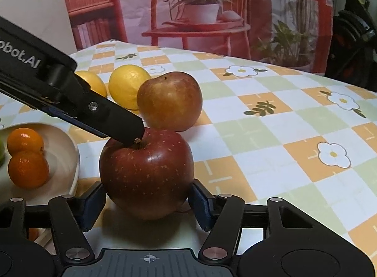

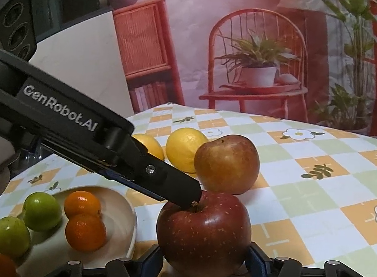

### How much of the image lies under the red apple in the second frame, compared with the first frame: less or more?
less

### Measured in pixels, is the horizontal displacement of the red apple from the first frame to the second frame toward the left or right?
right

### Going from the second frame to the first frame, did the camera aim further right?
yes

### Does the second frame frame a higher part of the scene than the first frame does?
yes

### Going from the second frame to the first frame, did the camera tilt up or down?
down

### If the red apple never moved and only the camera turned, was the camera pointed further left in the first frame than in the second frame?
no

